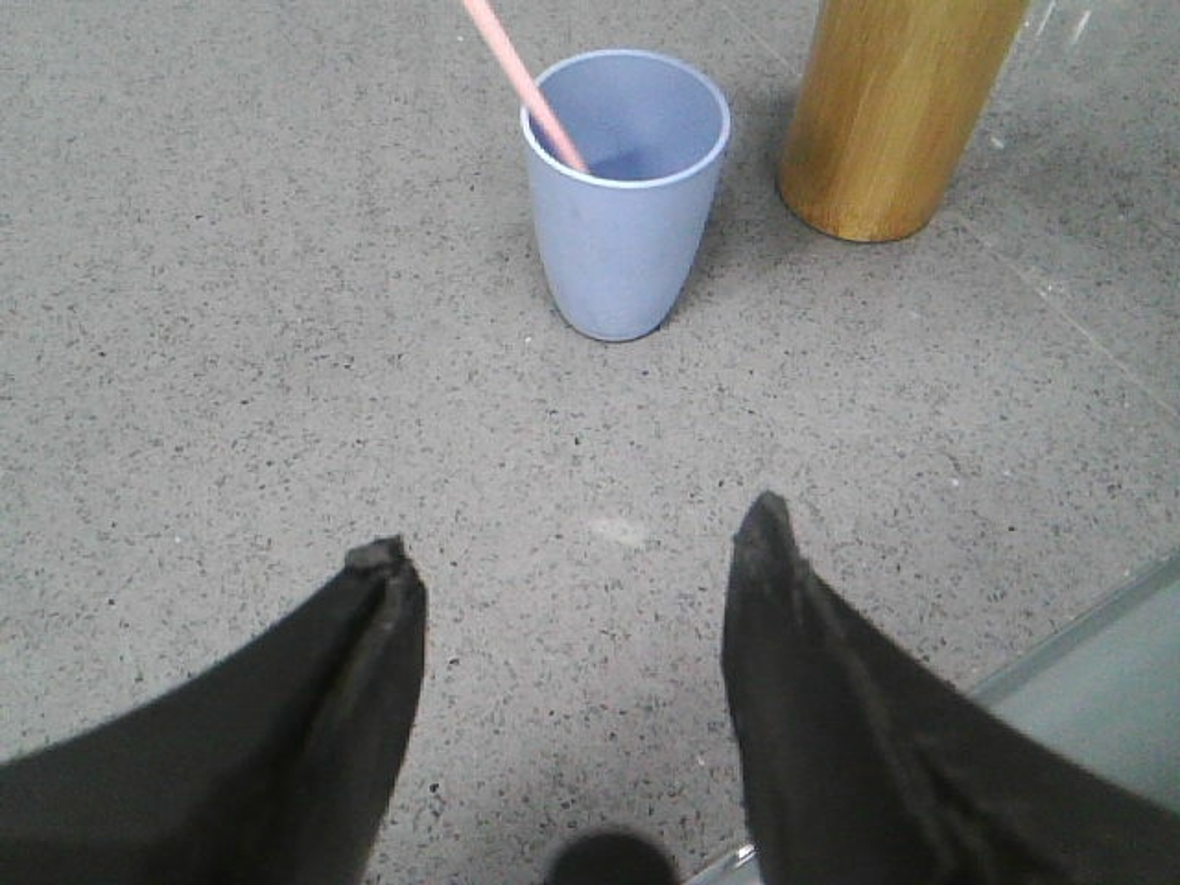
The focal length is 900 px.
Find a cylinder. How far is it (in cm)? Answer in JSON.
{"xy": [898, 74], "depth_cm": 37.5}
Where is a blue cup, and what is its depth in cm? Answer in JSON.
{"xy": [620, 229], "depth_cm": 33.5}
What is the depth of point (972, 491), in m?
0.370
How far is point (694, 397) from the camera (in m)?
0.395
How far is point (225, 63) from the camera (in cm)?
52.5
